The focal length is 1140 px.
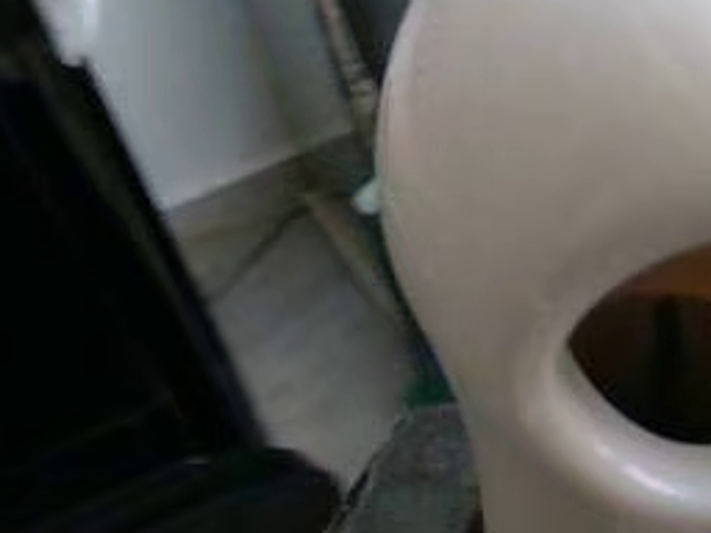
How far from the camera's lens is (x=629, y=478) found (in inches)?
2.19

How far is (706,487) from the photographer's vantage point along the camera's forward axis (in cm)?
5.5

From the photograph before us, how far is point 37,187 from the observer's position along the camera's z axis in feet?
2.752

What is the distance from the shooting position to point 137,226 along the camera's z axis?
0.848 m

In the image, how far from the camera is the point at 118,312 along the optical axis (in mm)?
877

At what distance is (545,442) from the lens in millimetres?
56

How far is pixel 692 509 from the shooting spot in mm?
55

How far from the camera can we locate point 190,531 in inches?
34.31

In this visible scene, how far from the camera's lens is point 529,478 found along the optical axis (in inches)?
2.31
